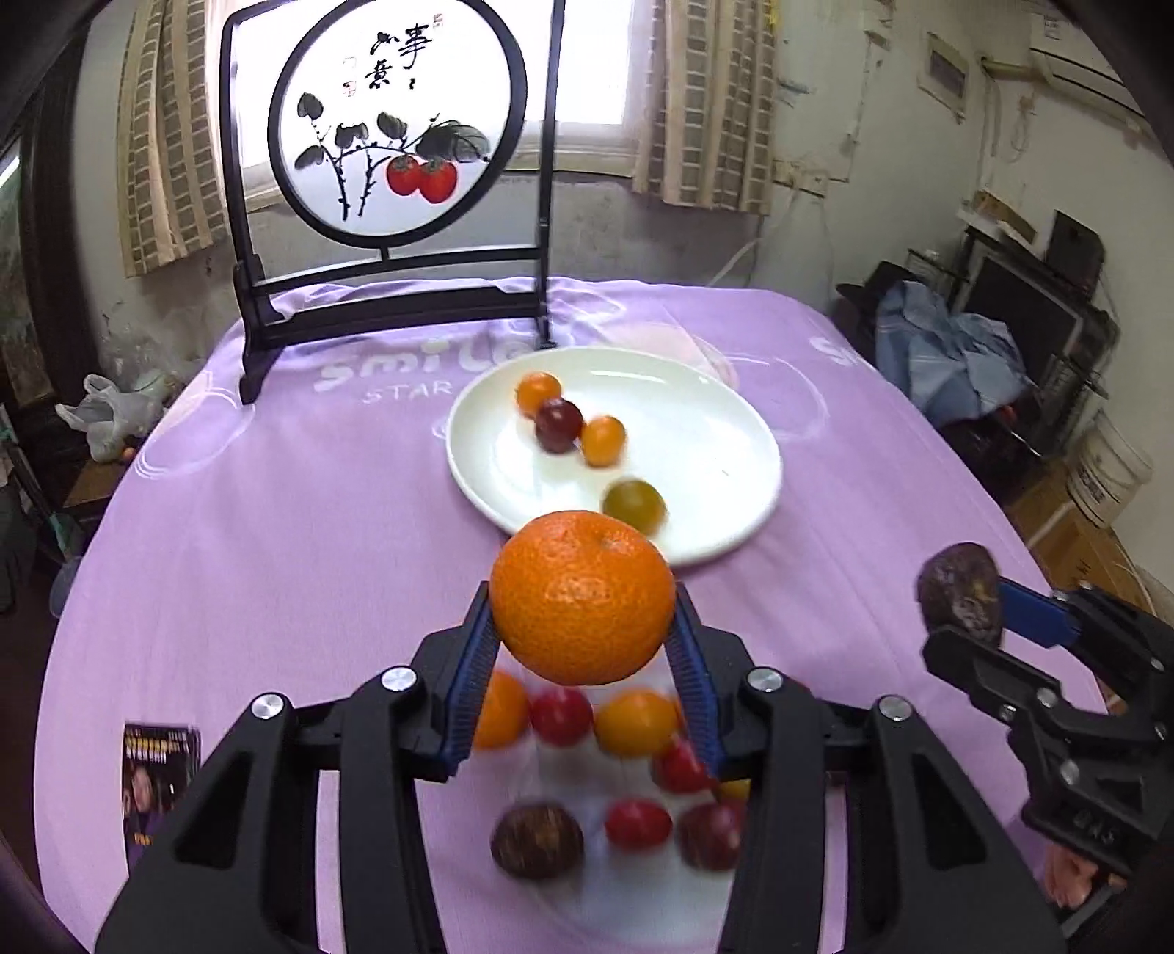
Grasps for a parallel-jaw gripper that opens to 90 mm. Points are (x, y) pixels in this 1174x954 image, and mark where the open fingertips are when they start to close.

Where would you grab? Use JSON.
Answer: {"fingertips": [[630, 783], [636, 869]]}

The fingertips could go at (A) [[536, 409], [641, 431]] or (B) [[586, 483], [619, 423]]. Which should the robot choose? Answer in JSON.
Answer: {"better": "B", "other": "slips"}

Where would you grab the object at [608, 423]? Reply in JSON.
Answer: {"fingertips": [[530, 426], [632, 458]]}

